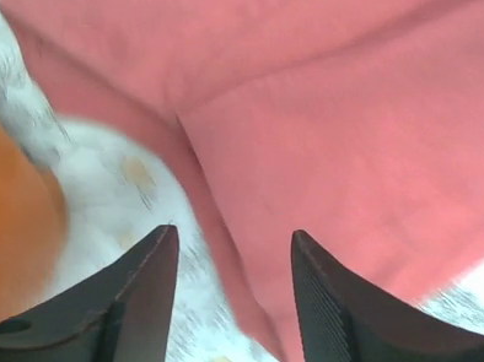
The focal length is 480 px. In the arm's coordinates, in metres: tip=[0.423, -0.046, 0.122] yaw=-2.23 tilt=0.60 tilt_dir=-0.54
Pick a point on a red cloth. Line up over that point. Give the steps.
Red cloth: at (392, 90)
Going straight down, the gripper lands at: (249, 158)
Gap right in the picture ≈ 0.068 m
Gap up in the picture ≈ 0.036 m
Picture right, in the arm's axes = (cos(yaw), sin(yaw)) = (cos(-2.23), sin(-2.23)) = (-0.612, -0.790)
Picture up, in the arm's axes = (-sin(yaw), cos(yaw)) = (0.790, -0.612)
Move = gap right × picture right + gap up × picture up = 0.068 × (-0.612, -0.790) + 0.036 × (0.790, -0.612) = (-0.013, -0.076) m
Target = tip + move = (0.423, -0.046) + (-0.013, -0.076) = (0.410, -0.122) m
Distance to move = √((-0.013)² + (-0.076)²) = 0.077 m
Lined up already (within 0.02 m)? 0.077 ≥ 0.02, so no
